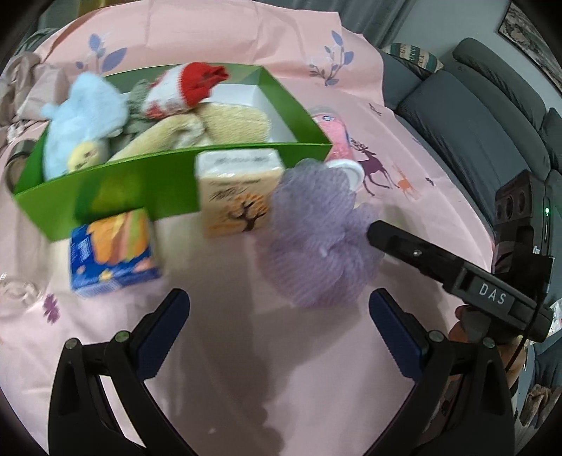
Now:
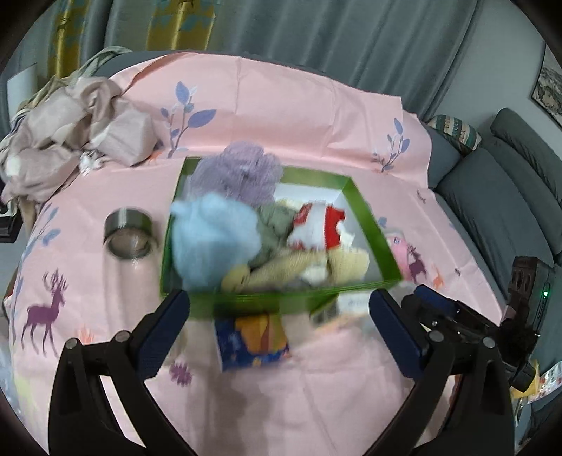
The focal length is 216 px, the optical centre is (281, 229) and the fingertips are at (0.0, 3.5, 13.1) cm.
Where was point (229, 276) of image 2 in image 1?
[76, 152]
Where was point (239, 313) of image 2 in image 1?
[99, 214]
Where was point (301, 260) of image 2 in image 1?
[161, 126]
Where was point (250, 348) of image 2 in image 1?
[98, 255]
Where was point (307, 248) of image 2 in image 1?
[163, 107]
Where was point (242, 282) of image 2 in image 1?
[88, 156]
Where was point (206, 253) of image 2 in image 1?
[61, 136]
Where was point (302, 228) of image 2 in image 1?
[156, 87]
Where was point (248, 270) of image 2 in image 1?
[100, 145]
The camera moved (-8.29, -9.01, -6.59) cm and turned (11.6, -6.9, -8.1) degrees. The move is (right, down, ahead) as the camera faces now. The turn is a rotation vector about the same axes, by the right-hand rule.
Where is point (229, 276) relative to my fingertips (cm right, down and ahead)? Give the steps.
Match in image 1: (76, 152)
Lens distortion: too large to triangulate
Estimated depth ≈ 18.0 cm
Right of the camera ≈ -4.5 cm
Down from the camera ≈ 4.1 cm
Offset = (right, down, depth) − fingertips = (-4.5, 4.1, 18.0) − (0.0, 3.5, 13.1) = (-4.5, 0.6, 4.9) cm
If I closed now, would that point be between the fingertips? no
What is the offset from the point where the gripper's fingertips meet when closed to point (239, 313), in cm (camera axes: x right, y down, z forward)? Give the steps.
Match in image 1: (99, 214)
Lens distortion: too large to triangulate
Estimated depth ≈ 19.9 cm
Right of the camera ≈ -4.2 cm
Down from the camera ≈ 8.3 cm
Offset = (right, down, depth) − fingertips = (-4.2, 8.3, 19.9) − (0.0, 3.5, 13.1) = (-4.2, 4.8, 6.8) cm
If I closed now, would that point be between the fingertips? no
